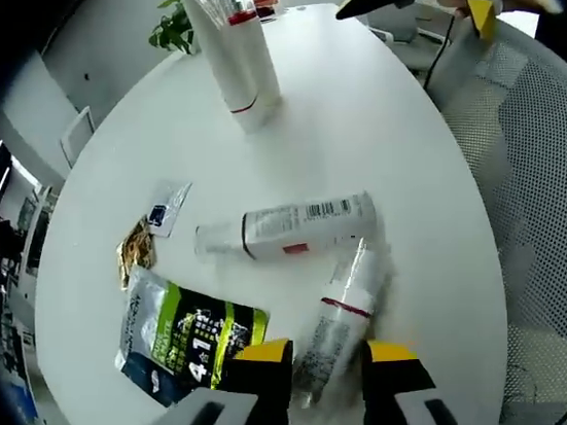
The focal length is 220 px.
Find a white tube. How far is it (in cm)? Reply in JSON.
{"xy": [308, 227], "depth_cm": 12.9}
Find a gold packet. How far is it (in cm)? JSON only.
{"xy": [137, 248], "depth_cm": 17.6}
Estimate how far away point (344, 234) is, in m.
0.132
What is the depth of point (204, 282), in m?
0.157
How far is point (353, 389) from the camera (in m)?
0.117
